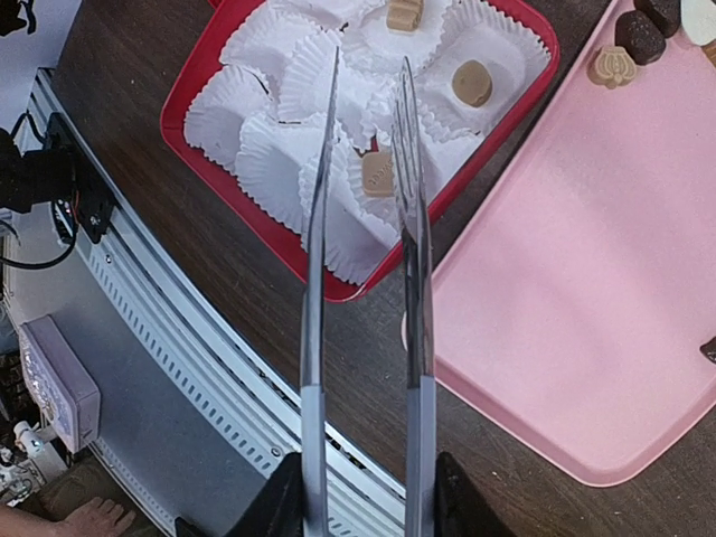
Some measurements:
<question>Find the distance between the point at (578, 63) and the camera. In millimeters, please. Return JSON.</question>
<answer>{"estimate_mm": 164}</answer>
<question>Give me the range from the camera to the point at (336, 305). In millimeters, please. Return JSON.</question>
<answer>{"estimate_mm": 271}</answer>
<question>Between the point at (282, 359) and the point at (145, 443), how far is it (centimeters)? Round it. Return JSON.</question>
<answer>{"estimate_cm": 33}</answer>
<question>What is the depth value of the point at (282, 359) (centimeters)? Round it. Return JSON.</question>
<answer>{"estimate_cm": 30}</answer>
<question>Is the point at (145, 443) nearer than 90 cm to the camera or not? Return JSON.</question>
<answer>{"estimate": true}</answer>
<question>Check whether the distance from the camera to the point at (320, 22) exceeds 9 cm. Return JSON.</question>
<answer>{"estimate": true}</answer>
